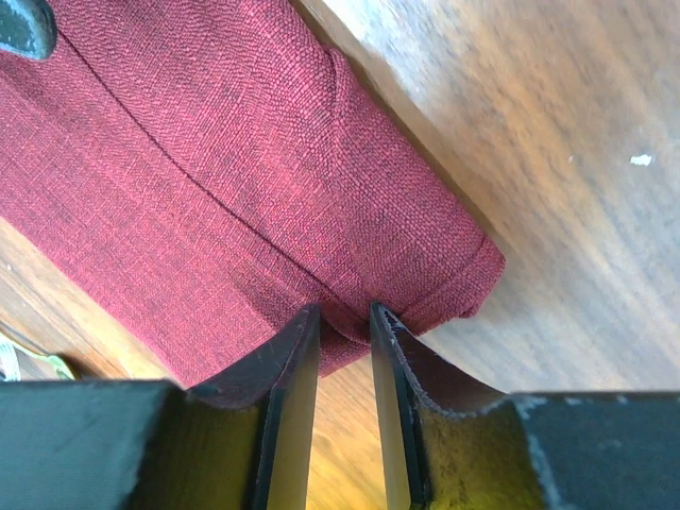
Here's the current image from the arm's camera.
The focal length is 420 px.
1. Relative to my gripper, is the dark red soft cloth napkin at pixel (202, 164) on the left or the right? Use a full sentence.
Relative to the gripper, the dark red soft cloth napkin at pixel (202, 164) is on the left.
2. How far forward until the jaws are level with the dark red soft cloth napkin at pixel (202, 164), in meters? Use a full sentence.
Along the gripper's pointing direction, the dark red soft cloth napkin at pixel (202, 164) lies ahead of the fingertips by 0.035 m.
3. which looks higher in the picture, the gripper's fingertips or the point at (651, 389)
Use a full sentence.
In the picture, the gripper's fingertips appear higher than the point at (651, 389).
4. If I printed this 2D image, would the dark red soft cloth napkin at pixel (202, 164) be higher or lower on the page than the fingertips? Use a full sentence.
The dark red soft cloth napkin at pixel (202, 164) is higher in the 2D image.
